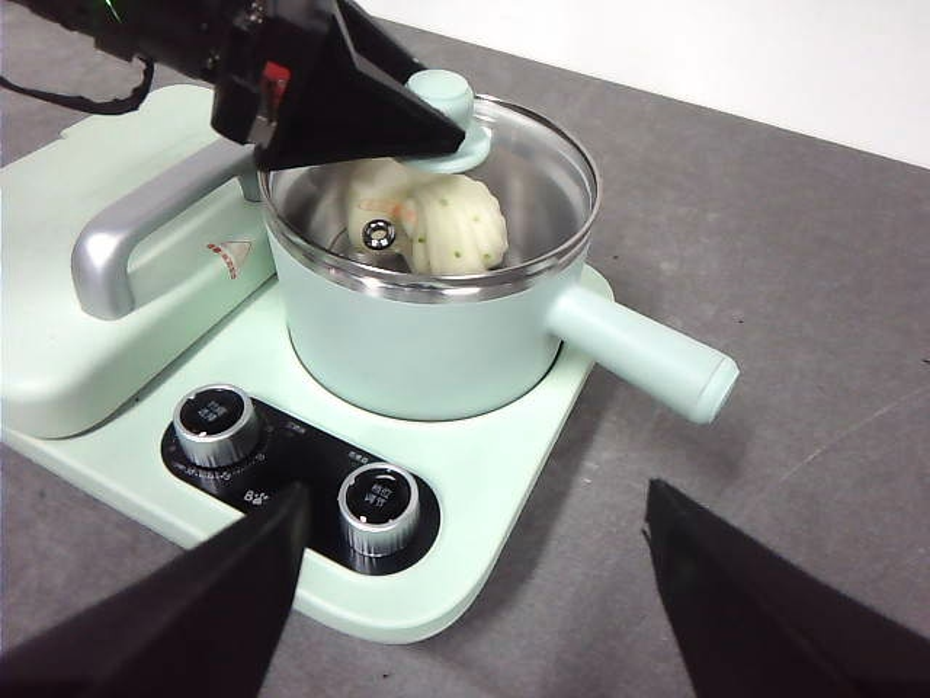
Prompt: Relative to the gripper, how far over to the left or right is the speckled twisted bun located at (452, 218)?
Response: Roughly 0.012 metres left.

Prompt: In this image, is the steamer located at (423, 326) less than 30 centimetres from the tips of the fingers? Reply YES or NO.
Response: YES.

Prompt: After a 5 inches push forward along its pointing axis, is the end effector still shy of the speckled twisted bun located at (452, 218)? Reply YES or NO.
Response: YES.

